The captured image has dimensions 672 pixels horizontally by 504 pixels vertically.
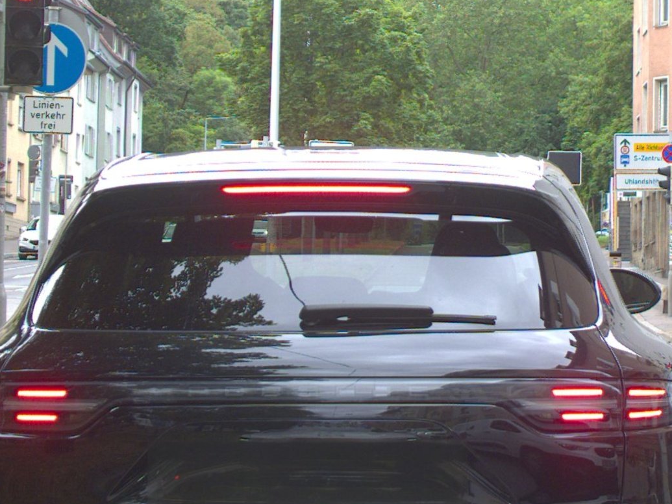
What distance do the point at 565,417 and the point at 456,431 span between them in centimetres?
25

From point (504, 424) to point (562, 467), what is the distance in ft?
0.77

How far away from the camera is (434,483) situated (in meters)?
4.88

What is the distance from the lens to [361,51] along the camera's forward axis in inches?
2524

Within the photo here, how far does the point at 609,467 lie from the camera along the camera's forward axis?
4914 mm

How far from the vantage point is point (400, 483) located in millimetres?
4868

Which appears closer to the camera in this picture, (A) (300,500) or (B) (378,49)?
(A) (300,500)

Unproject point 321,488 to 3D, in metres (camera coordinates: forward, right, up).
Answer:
(4.91, -0.03, -0.52)

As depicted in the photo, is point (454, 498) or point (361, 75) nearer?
point (454, 498)

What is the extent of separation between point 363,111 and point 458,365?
58374 millimetres

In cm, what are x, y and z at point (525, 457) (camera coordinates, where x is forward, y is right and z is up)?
(498, 42, -46)

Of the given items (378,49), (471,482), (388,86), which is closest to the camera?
(471,482)

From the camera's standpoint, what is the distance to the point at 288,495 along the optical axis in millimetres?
4918

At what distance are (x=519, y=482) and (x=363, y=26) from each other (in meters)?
56.5

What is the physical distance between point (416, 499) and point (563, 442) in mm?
367

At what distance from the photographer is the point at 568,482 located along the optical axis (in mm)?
4812

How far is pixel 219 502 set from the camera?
4935mm

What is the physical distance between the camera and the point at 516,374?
192 inches

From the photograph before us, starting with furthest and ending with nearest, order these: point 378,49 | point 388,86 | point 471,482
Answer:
point 378,49 → point 388,86 → point 471,482

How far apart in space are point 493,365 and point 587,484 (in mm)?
341

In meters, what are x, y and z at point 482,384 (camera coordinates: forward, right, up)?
(4.92, 0.32, -0.29)

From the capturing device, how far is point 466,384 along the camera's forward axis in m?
4.88
